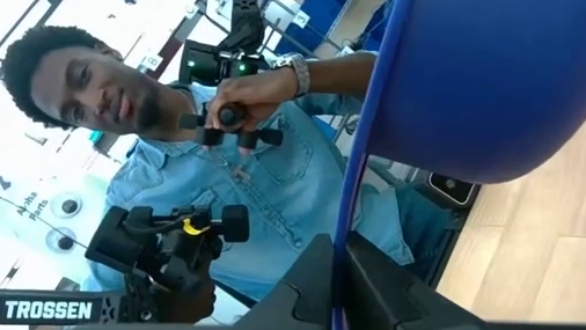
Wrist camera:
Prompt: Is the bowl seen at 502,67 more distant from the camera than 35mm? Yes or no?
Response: Yes

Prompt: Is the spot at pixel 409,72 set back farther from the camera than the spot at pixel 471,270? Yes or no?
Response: No

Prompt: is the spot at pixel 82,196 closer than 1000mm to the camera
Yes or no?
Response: No

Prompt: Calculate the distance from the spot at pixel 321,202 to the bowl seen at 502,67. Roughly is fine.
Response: Somewhere around 498mm.

